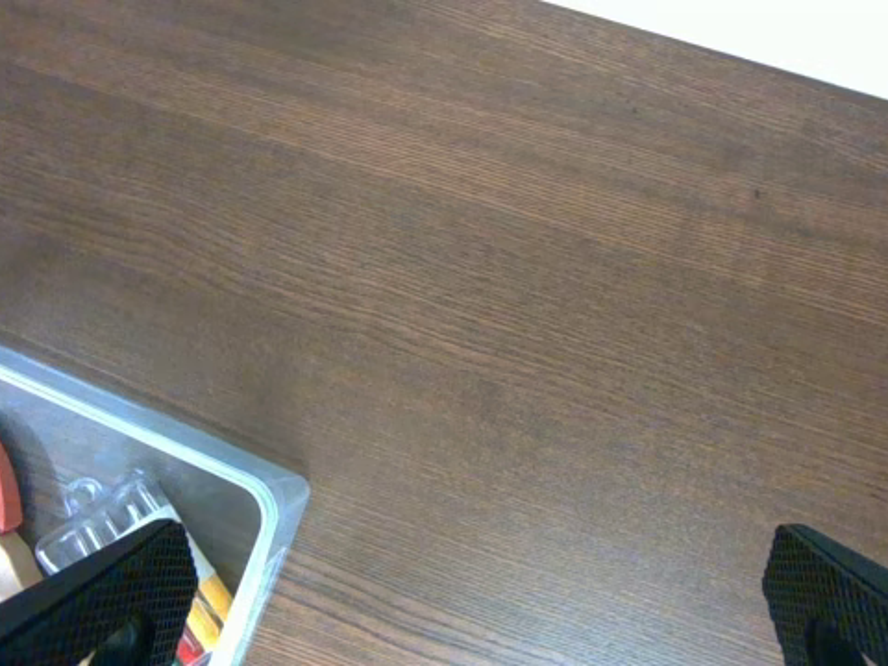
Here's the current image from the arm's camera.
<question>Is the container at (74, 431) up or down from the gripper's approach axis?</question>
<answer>Shift down.</answer>
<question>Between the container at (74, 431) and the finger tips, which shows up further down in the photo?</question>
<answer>In the photo, the finger tips appear further down.</answer>
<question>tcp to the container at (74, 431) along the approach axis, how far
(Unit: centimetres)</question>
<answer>23.9cm along the approach axis.</answer>
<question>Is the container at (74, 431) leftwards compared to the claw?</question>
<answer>Yes.</answer>
